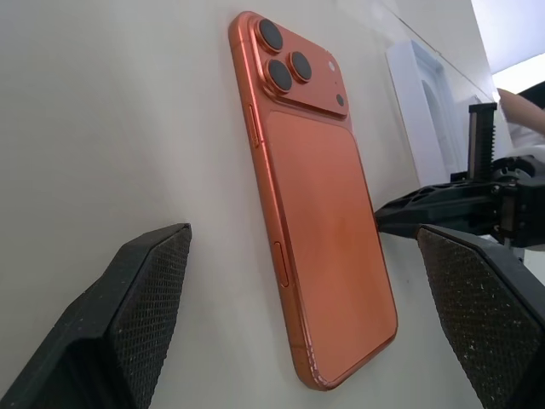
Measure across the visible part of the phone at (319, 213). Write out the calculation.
Physical size ~ 15.0 cm
Edge pixels: (282, 28), (352, 373)
Size in the image = sqrt((352 - 282)**2 + (373 - 28)**2) = 352 px
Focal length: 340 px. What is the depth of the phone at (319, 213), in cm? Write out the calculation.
Depth = focal length * physical size / size in the image = 340 * 15.0 / 352 = 14.5 cm
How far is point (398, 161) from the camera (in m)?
0.244
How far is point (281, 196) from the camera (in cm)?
12.5
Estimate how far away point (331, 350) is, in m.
0.126
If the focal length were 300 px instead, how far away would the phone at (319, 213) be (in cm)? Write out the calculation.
Depth = focal length * physical size / size in the image = 300 * 15.0 / 352 = 12.8 cm
